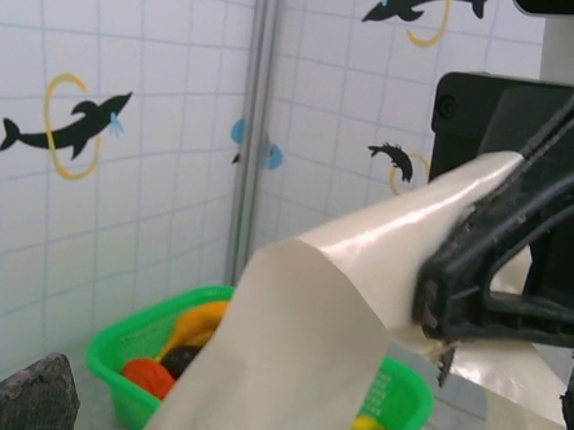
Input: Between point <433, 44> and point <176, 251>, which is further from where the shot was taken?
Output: Point <176, 251>.
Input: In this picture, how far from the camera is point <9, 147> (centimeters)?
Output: 56.2 centimeters.
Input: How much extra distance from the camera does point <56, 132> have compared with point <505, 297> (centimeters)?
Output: 50.0 centimeters.
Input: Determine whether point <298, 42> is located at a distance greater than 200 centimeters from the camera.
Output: No.
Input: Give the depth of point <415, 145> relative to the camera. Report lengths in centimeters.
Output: 76.9 centimeters.
